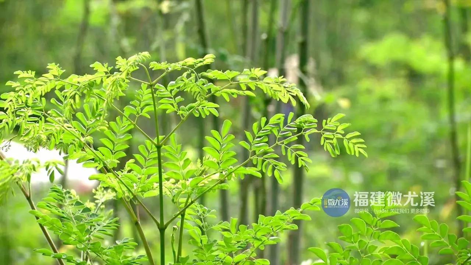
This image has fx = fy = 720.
The distance between the lens and the green stem at pixel [223, 180] is 86.4 cm.
